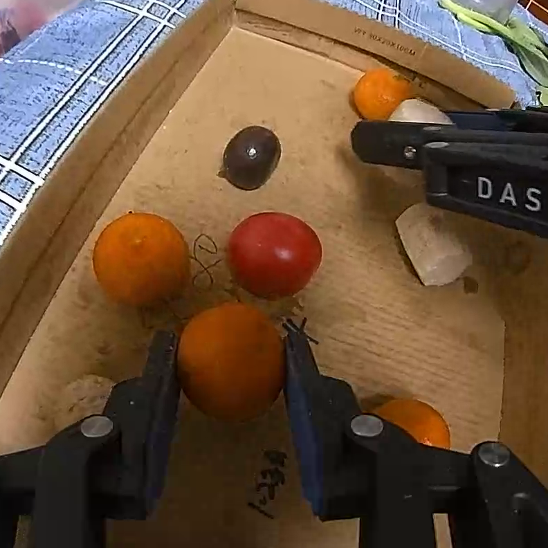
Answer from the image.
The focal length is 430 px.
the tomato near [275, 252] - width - 3.1 cm
